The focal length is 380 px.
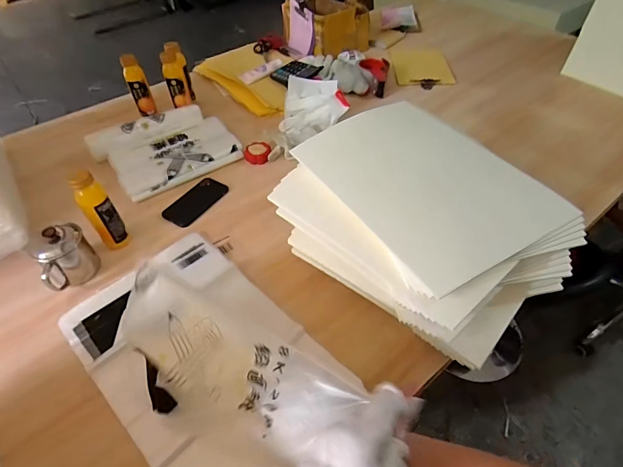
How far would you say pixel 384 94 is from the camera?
1.148 metres

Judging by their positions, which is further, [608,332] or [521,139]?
[608,332]

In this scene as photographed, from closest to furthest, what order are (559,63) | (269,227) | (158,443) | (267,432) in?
(267,432)
(158,443)
(269,227)
(559,63)

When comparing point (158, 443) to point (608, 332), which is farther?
point (608, 332)

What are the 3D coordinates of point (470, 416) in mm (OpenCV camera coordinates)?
(555, 637, 1327)

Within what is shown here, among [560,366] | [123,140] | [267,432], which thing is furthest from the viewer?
[560,366]

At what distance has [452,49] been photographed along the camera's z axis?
1.257m

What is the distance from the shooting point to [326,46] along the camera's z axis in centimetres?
121.7

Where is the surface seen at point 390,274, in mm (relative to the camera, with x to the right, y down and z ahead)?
(102, 53, 496)

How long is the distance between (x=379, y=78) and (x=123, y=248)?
82.2 cm

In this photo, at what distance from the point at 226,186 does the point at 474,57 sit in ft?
2.839

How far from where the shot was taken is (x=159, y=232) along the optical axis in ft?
2.614

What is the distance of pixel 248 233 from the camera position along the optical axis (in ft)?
2.571

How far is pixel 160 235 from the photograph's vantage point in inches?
31.12

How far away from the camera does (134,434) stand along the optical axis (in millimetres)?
536

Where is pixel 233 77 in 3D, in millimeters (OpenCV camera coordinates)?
(-236, -472, 1150)

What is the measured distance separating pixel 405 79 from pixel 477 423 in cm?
117.6

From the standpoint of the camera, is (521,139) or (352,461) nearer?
(352,461)

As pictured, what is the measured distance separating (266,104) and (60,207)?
22.68 inches

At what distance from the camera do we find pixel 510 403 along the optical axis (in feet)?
4.164

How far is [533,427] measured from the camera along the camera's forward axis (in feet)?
4.084

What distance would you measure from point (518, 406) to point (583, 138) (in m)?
0.869

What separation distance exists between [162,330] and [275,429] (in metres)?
0.219
